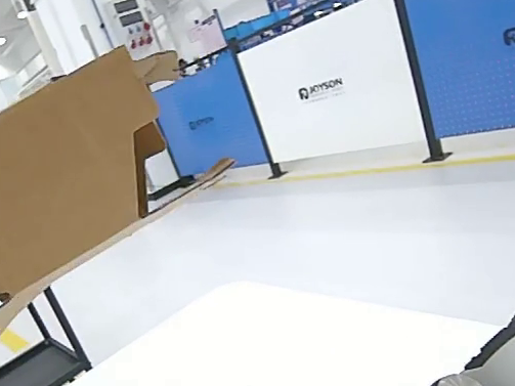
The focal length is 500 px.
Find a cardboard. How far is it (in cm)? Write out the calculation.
Position in the image: (22, 198)
Endpoints: (4, 110), (88, 254)
Span in pixels = √((88 − 4)² + (254 − 110)²) = 167 px
True span ≈ 7.6 cm
Depth = focal length × true span / span in pixels = 500 × 7.6 / 167 = 22.8 cm
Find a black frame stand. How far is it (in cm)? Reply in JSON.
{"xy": [48, 363], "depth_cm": 149.6}
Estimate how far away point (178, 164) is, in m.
4.480
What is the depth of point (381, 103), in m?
2.984
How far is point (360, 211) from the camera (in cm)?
266.3
